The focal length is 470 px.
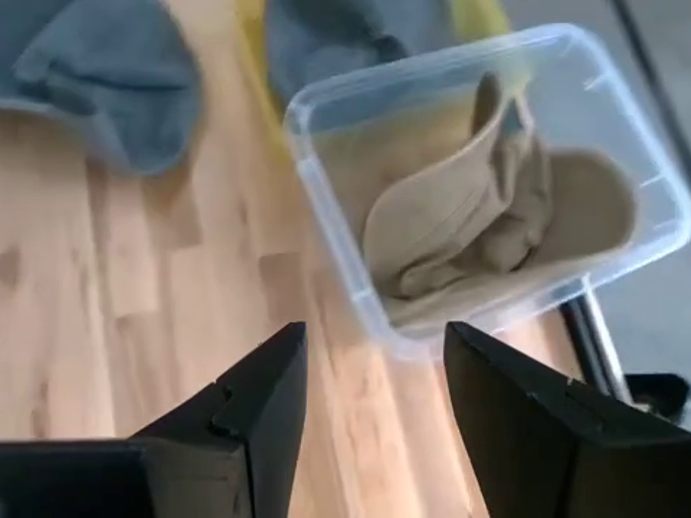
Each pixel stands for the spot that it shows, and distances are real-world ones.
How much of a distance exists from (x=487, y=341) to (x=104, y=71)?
44.8cm

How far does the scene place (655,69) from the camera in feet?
5.813

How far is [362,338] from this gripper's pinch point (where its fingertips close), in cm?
30.7

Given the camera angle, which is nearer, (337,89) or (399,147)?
(337,89)

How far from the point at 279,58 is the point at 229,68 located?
5.3cm

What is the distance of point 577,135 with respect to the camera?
0.386 metres

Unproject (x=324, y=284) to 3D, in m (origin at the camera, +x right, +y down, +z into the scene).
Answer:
(-0.019, 0.023, 0.419)

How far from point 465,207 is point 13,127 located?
0.393 metres

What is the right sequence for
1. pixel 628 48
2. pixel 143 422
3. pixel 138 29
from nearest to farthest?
pixel 143 422, pixel 138 29, pixel 628 48

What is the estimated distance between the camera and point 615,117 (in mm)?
356

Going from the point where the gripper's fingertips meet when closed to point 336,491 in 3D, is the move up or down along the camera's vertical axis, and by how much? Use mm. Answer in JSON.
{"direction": "down", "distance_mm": 169}

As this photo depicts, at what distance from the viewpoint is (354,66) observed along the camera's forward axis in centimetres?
47.0

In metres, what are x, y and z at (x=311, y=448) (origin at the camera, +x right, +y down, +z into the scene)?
(-0.028, 0.155, 0.379)

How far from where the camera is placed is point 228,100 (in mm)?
451

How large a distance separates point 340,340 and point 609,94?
289 millimetres

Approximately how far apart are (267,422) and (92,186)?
407mm

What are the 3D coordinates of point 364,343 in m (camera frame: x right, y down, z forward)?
(0.017, 0.074, 0.411)

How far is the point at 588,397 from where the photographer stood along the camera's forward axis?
0.069 meters

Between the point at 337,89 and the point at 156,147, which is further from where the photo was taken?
the point at 156,147

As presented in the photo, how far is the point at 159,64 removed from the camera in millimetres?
420

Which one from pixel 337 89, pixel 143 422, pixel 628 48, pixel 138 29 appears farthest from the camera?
pixel 628 48

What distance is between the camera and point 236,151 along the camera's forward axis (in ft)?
1.434

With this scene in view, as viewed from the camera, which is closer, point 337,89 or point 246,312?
point 337,89

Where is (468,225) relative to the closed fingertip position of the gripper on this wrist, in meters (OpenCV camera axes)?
(0.084, -0.044, 0.244)

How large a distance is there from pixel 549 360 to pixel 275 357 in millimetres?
416

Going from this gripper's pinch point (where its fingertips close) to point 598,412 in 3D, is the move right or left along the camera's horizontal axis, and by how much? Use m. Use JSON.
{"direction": "right", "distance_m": 0.026}

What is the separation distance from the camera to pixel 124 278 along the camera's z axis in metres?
0.387
